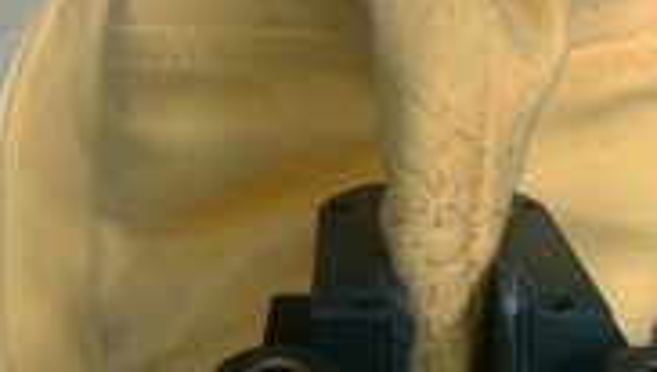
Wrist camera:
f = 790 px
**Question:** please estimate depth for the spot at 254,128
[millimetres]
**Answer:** It's 144 mm away.

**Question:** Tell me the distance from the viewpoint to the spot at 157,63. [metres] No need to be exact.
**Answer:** That's 0.14 m.

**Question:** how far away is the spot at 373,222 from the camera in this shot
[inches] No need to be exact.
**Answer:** Its depth is about 4 in.

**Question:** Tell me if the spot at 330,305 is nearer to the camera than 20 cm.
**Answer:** Yep

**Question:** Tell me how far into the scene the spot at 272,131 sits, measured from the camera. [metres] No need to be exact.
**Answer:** I'd estimate 0.14 m.

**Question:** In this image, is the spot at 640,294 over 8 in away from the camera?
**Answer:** Nope

